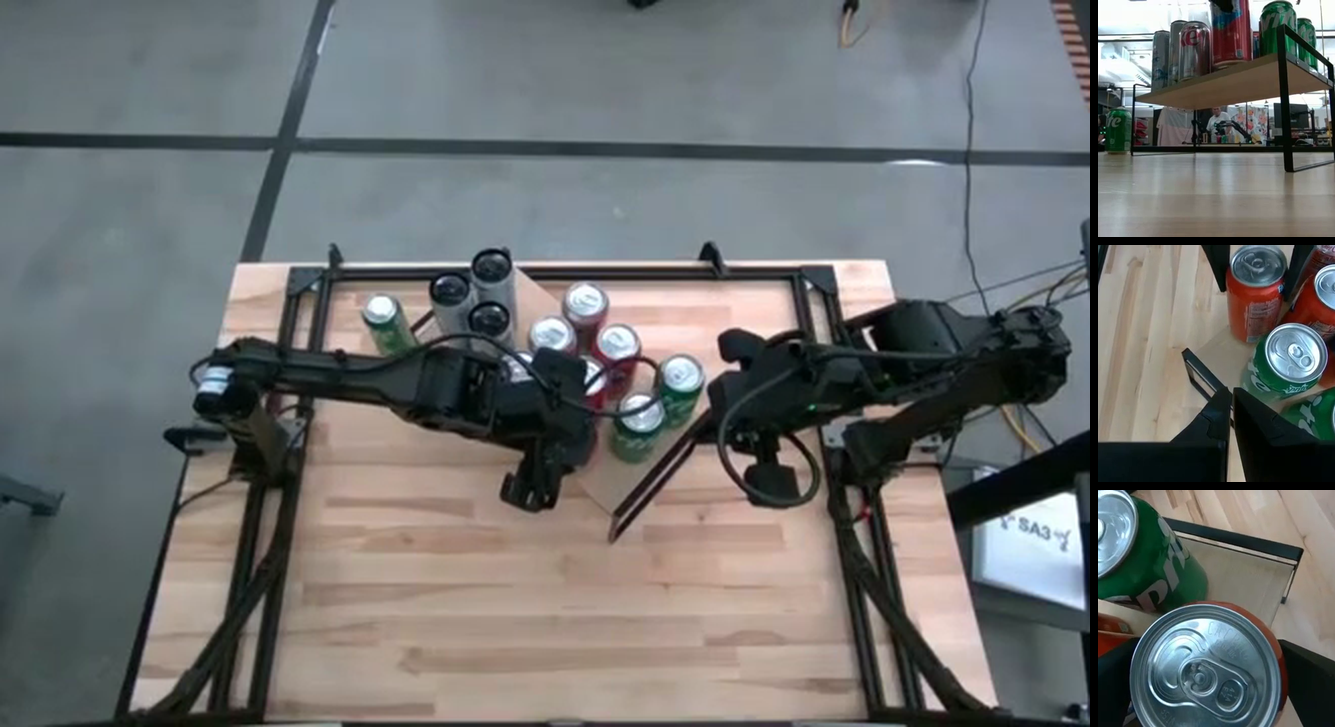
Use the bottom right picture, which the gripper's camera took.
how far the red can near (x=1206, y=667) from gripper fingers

3.2 cm

